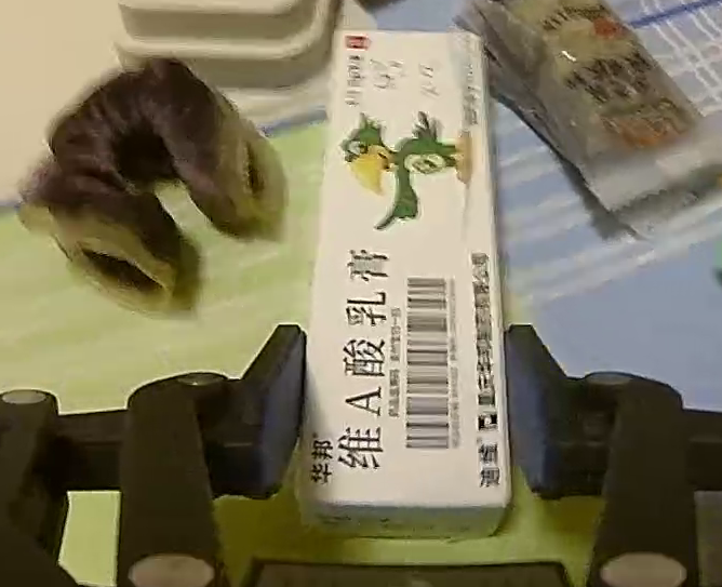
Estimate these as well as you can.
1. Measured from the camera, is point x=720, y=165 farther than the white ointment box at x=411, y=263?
Yes
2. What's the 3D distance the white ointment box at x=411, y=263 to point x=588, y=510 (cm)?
Estimated: 6.6 cm.
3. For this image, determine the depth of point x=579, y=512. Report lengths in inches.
Close to 6.4 in.
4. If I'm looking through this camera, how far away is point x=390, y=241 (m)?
0.160 m or so.
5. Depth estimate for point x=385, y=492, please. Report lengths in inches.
That's 5.4 in.
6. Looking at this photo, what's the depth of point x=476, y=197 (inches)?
6.5 in.
